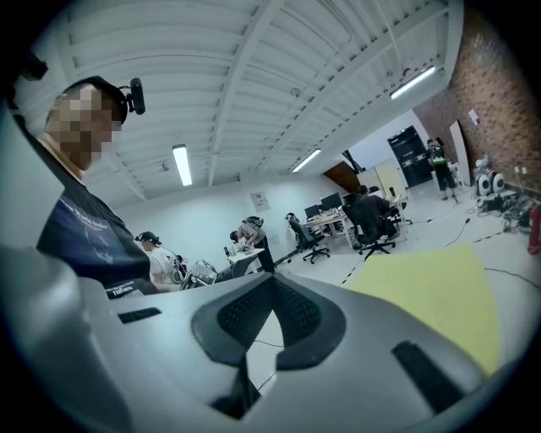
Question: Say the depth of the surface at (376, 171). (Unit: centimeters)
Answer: 431 cm.

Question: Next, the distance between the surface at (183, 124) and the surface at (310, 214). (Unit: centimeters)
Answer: 400 cm.

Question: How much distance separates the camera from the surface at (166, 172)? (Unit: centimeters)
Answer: 218 cm.

